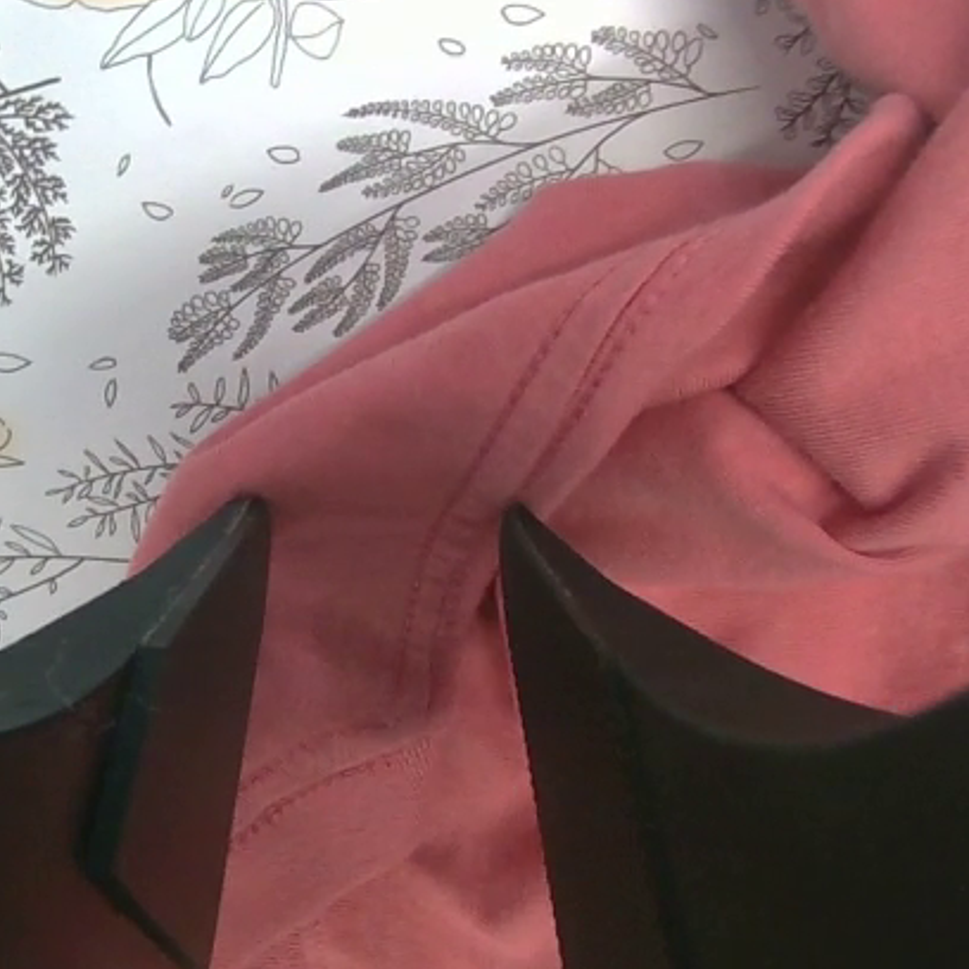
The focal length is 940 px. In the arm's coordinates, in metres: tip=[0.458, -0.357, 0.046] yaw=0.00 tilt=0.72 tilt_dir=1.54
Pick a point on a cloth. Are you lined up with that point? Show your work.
Cloth: at (839, 407)
Going straight down, the gripper lands at: (376, 527)
Error right in the image: about 0.061 m
Error up in the image: about 0.023 m
Image right, in the arm's axes = (cos(yaw), sin(yaw)) = (cos(0.00), sin(0.00)) = (1.000, 0.000)
Image up, in the arm's axes = (-sin(yaw), cos(yaw)) = (0.000, 1.000)
Move = error right * image right + error up * image up = 0.061 * (1.000, 0.000) + 0.023 * (0.000, 1.000) = (0.061, 0.023) m
Target = tip + move = (0.458, -0.357) + (0.061, 0.023) = (0.519, -0.334) m
Length of the move = sqrt(0.061^2 + 0.023^2) = 0.065 m
Lined up (within 0.02 m)? 0.065 >= 0.02, so no
